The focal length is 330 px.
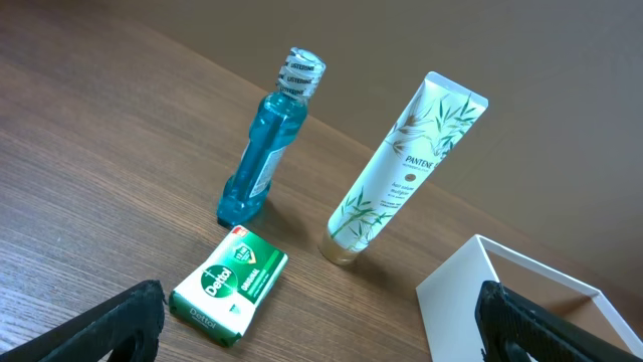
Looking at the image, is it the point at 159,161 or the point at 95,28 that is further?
the point at 95,28

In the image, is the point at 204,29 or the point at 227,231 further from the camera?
the point at 204,29

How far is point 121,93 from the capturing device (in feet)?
1.308

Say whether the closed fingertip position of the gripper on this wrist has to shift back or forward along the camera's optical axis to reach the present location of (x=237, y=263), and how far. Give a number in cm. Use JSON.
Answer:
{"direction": "forward", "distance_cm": 16.3}

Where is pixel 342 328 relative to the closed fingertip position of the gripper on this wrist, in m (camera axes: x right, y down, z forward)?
(0.019, 0.098, 0.197)

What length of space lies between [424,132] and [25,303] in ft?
0.985

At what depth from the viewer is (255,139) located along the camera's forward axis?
0.267 m

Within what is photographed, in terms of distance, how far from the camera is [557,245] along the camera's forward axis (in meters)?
0.681

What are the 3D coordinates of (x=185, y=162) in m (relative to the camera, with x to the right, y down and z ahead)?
(-0.150, -0.021, 0.359)

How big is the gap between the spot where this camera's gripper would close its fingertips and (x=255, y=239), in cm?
20.1

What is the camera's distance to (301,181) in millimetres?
440

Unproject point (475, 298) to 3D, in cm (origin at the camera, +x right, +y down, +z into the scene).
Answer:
(13.7, 10.4, 28.8)

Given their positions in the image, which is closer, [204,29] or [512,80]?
[512,80]

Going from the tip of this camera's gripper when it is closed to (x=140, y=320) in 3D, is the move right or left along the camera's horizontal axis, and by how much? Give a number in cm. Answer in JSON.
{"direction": "left", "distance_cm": 4.6}

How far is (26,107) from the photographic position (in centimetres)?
31.2

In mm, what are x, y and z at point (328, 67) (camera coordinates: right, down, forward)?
(11, -200, 574)

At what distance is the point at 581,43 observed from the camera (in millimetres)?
491

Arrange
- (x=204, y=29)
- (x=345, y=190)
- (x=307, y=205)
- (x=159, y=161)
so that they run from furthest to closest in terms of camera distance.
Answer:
(x=204, y=29), (x=345, y=190), (x=307, y=205), (x=159, y=161)

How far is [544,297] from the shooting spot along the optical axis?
37.2cm

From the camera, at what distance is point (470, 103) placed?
26.6 centimetres

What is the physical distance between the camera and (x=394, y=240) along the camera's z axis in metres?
0.436

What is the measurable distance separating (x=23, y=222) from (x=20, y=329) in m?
0.082

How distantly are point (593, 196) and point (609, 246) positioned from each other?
13.9cm

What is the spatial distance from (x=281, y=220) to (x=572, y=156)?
546 mm

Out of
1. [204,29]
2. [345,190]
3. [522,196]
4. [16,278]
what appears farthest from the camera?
[522,196]

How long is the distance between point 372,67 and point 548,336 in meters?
0.547

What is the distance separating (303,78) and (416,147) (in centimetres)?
11.0
